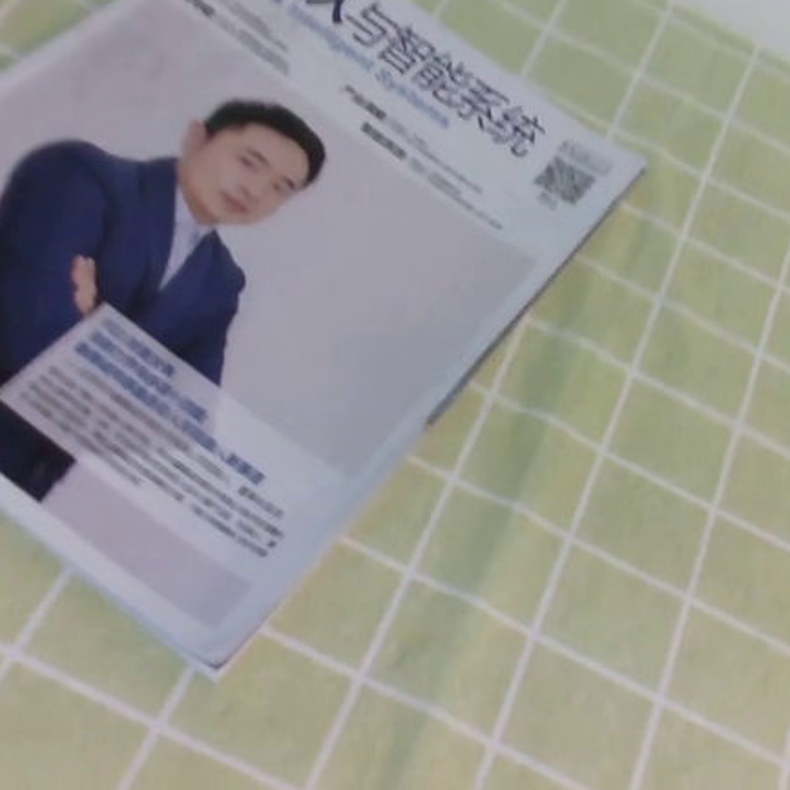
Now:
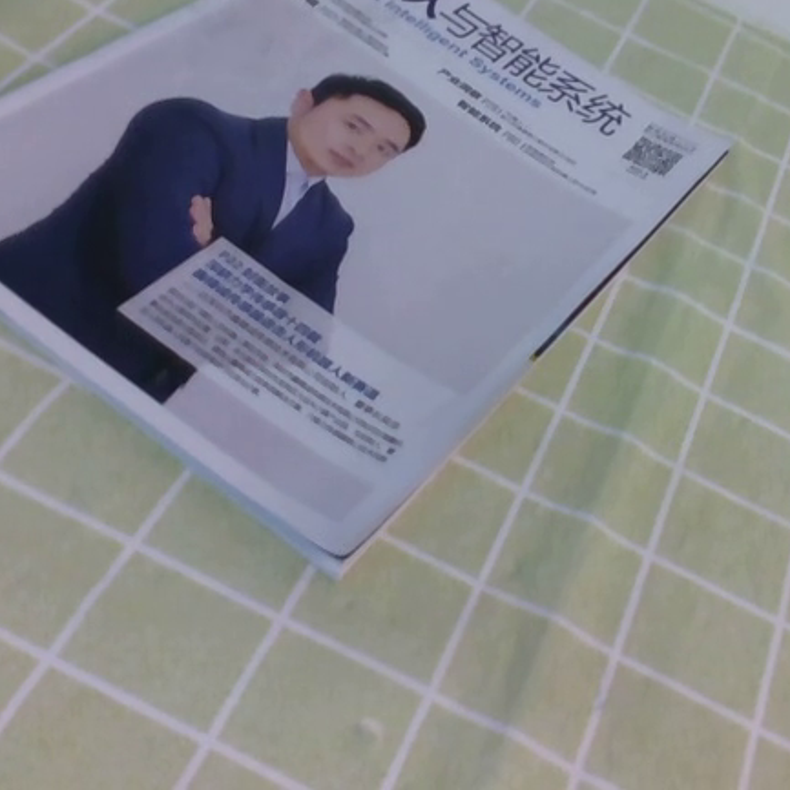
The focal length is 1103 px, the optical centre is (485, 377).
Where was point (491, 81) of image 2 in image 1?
[398, 97]
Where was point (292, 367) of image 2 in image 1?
[176, 451]
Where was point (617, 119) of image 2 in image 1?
[530, 136]
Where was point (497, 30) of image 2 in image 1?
[407, 33]
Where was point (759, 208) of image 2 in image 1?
[675, 232]
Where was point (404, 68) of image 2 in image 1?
[305, 87]
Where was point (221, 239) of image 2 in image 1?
[104, 306]
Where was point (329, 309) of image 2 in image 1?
[216, 380]
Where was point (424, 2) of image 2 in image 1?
[329, 4]
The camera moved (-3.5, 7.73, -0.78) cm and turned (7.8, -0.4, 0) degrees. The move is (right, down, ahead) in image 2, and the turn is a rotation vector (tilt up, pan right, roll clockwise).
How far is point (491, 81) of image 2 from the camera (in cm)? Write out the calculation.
In image 1: (398, 97)
Lens distortion: small
Corrected for the turn = (398, 97) rotated by (-7.8, 0.4, 0) degrees = (408, 253)
Parallax in y = 253 - 81 = 172 px
Pixels from centre = 253 - 377 = -124 px
Depth = (focal length * move down - pixels from centre * move ahead) / parallax = (1103 * 7.73 - (-124) * (-0.78)) / 172 = (8526.19 - 96.72) / 172 = 8429.47 / 172 = 49.0 cm
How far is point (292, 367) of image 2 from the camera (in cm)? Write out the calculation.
In image 1: (176, 451)
Lens distortion: small
Corrected for the turn = (176, 451) rotated by (-7.8, 0.4, 0) degrees = (179, 604)
Parallax in y = 604 - 367 = 237 px
Pixels from centre = 604 - 377 = 227 px
Depth = (focal length * move down - pixels from centre * move ahead) / parallax = (1103 * 7.73 - 227 * (-0.78)) / 237 = (8526.19 - (-177.06)) / 237 = 8703.25 / 237 = 36.7 cm
